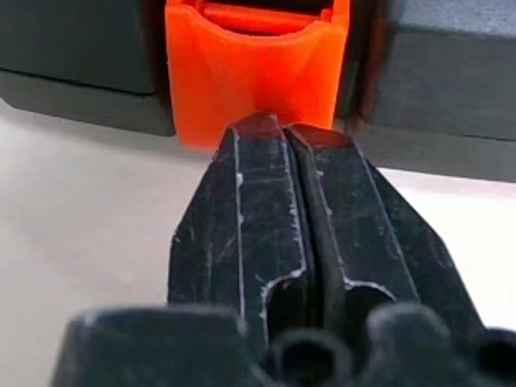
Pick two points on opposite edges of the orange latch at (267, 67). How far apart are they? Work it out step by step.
Real size: about 2.6 cm
Endpoints: (167, 56), (339, 75)
Size in pixels = sqrt((339 - 167)^2 + (75 - 56)^2) = 173 px
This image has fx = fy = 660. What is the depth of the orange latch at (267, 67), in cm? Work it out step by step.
Depth = focal length * real size / size in pixels = 660 * 2.6 / 173 = 9.9 cm
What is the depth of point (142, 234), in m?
0.135
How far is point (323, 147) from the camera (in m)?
0.086
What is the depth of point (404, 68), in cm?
9.4
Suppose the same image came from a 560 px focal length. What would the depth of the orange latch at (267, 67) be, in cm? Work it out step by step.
Depth = focal length * real size / size in pixels = 560 * 2.6 / 173 = 8.4 cm
